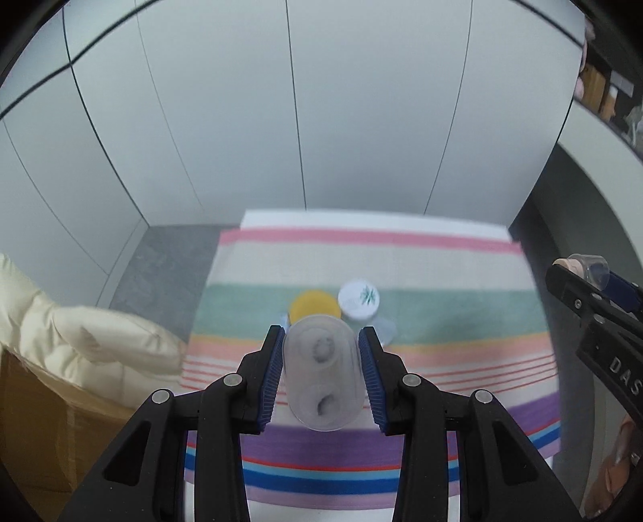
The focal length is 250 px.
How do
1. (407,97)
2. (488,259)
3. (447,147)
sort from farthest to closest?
1. (447,147)
2. (407,97)
3. (488,259)

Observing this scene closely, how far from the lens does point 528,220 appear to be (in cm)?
103.3

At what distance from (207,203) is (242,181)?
22.2 centimetres

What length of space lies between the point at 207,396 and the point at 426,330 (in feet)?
0.989

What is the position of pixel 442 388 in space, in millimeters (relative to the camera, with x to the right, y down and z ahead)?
(155, 147, 259)

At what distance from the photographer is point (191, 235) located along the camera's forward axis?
1.033m

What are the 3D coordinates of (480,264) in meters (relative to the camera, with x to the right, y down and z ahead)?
(0.275, -0.014, 0.359)

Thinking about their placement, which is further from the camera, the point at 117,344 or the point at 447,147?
the point at 447,147

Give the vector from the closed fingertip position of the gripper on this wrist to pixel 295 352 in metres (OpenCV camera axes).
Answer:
(-0.013, 0.010, 0.002)

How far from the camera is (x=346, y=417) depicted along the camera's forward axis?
116mm

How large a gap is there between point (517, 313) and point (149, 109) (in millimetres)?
1131

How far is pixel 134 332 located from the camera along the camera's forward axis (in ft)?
0.818

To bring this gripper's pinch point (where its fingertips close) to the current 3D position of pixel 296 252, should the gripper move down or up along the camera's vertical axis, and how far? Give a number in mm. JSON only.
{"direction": "up", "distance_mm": 65}

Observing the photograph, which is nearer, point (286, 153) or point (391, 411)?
point (391, 411)

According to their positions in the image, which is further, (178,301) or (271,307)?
(178,301)

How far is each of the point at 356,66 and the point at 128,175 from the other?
1.018m

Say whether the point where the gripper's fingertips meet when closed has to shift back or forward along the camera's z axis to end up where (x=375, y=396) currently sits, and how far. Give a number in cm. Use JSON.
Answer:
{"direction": "back", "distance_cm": 5.1}

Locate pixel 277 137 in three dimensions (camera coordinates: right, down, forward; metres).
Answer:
(-0.133, -0.418, 0.679)

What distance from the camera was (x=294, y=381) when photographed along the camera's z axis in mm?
126

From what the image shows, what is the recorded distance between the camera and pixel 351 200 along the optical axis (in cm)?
87.0

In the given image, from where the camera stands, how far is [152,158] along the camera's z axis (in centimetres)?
73.8

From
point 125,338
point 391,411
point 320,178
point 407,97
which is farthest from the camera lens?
point 320,178

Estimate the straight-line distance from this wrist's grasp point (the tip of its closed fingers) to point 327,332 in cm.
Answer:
0.7

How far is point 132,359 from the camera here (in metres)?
0.268

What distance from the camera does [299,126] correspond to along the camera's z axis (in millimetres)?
642

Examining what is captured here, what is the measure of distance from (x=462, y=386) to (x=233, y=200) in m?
0.955

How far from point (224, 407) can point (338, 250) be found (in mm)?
333
